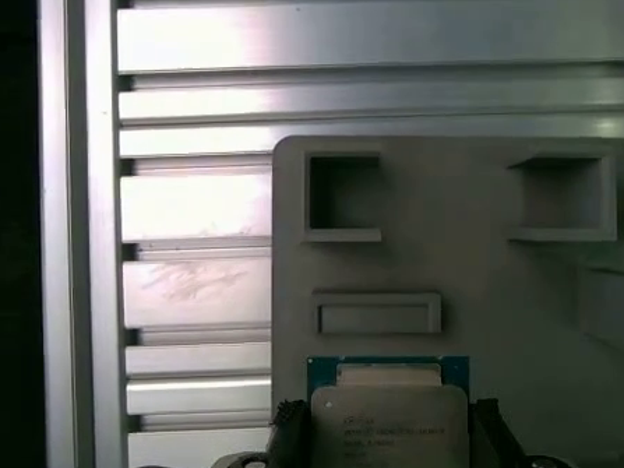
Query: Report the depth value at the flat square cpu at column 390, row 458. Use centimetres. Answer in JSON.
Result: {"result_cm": 15}
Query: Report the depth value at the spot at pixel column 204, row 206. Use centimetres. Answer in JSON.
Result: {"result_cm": 26}
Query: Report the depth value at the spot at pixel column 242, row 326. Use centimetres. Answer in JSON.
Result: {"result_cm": 26}
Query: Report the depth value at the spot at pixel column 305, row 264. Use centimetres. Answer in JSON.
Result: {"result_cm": 26}
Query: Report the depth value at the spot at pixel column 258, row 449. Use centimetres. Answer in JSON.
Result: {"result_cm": 26}
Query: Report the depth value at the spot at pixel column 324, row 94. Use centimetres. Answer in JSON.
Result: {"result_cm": 26}
